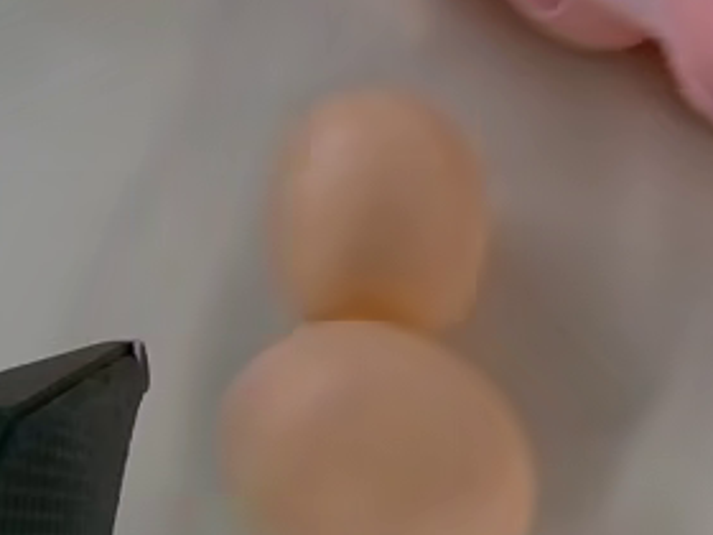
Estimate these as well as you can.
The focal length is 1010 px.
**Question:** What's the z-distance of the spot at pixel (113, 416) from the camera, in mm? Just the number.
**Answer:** 96

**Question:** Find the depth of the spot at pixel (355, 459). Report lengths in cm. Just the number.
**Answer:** 13.9

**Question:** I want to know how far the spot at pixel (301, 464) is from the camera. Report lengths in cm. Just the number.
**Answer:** 14.1

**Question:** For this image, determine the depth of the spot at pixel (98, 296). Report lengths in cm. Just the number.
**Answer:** 21.0

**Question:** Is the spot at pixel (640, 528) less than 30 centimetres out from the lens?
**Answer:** yes

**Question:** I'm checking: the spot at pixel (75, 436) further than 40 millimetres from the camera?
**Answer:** yes

